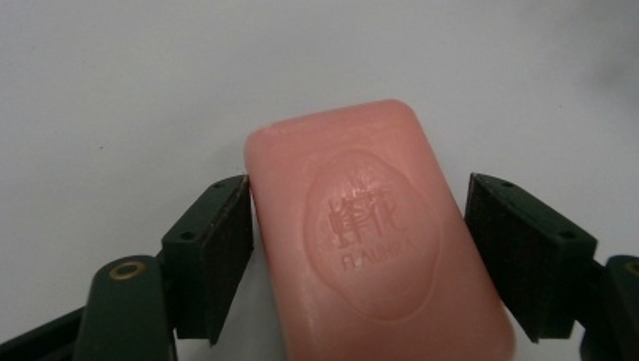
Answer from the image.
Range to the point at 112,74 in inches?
5.4 in
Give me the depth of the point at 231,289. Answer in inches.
3.1 in
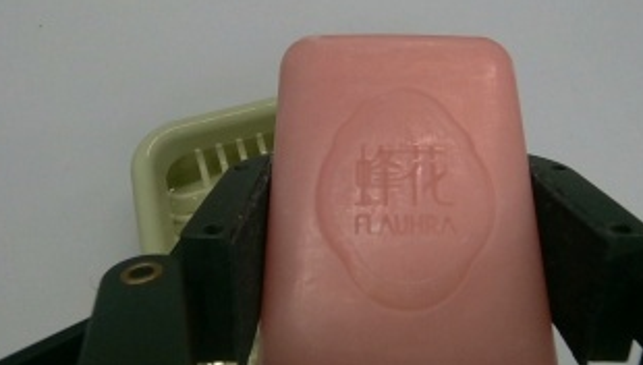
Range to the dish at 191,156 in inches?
7.5 in
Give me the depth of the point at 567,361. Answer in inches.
6.9 in
